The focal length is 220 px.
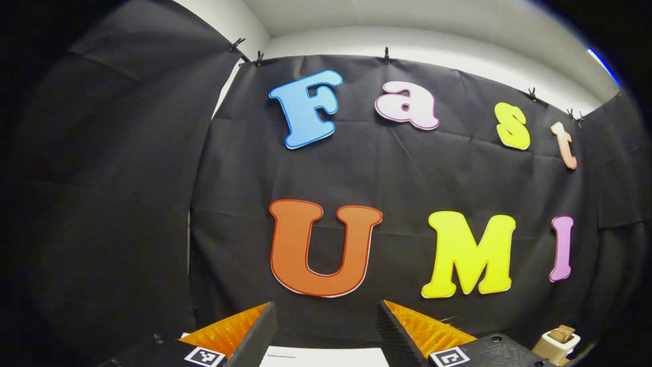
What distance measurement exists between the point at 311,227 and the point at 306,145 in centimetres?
27.0

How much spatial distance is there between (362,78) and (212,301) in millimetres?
952

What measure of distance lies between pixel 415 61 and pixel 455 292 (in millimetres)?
926

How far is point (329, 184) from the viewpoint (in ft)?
1.949

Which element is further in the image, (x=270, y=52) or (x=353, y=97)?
(x=270, y=52)

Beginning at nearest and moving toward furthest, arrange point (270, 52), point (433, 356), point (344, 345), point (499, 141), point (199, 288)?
point (433, 356), point (344, 345), point (199, 288), point (499, 141), point (270, 52)

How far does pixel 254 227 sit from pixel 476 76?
1.044m

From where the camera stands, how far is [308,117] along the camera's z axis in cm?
65.7

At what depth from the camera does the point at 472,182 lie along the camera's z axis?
0.551m

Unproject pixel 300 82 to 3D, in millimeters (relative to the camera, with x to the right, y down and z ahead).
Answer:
(-95, -411, 699)

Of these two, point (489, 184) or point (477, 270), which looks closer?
point (477, 270)

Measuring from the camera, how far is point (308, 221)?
56.5 cm

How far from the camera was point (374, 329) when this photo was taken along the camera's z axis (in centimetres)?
44.2

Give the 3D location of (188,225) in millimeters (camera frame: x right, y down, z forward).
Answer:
(-427, 132, 563)

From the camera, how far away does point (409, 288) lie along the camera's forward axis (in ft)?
1.582

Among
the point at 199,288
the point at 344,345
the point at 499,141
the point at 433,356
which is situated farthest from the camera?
the point at 499,141

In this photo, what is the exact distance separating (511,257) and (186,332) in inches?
41.46

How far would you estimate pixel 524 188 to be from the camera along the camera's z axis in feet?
1.670

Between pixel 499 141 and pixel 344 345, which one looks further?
pixel 499 141

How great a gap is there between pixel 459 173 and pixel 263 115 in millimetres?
656

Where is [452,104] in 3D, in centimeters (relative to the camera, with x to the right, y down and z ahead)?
(43.1, -33.1, 62.4)

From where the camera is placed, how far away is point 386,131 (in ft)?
2.036

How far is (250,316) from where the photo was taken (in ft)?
0.349
